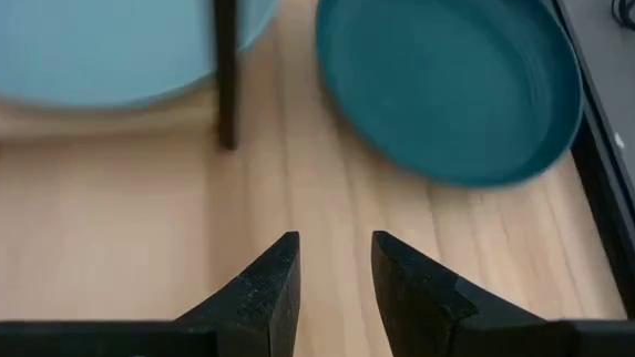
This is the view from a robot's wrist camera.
Farther one, the teal plate @ (447, 74) or the spot at pixel (361, 173)? Tell me briefly.
Answer:
The teal plate @ (447, 74) is further.
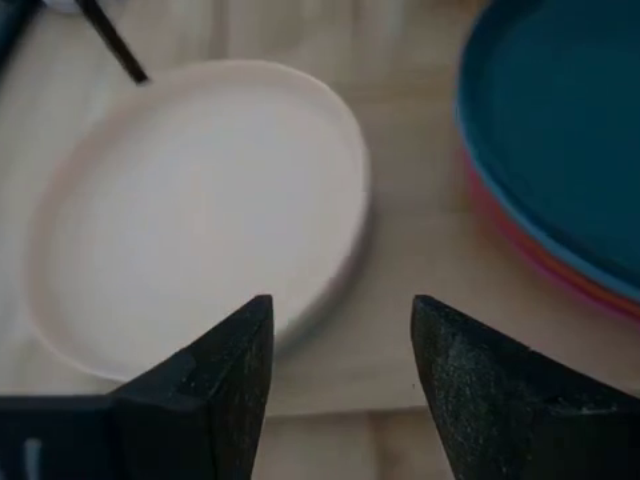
Farther one, the peach plate @ (195, 212) or the spot at pixel (518, 216)? Tell me briefly.
Answer:
The peach plate @ (195, 212) is further.
